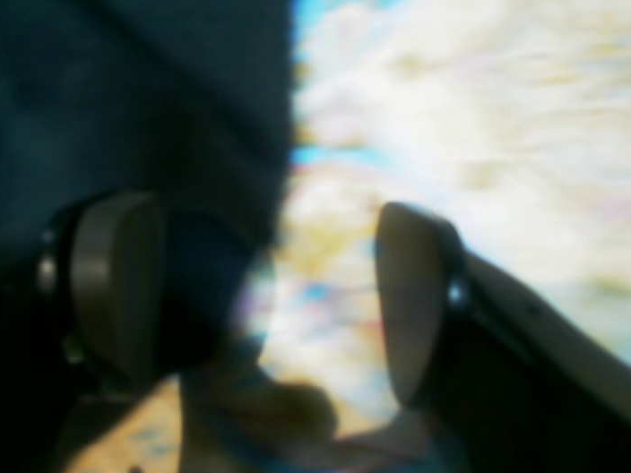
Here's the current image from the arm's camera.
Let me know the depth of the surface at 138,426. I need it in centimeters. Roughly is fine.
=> 13 centimeters
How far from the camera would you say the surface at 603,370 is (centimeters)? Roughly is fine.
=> 6 centimeters
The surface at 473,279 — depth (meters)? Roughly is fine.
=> 0.08 meters
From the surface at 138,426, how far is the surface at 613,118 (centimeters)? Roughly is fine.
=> 14 centimeters
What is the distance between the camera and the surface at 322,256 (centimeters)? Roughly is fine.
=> 13 centimeters
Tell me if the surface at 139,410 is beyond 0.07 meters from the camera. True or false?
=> true
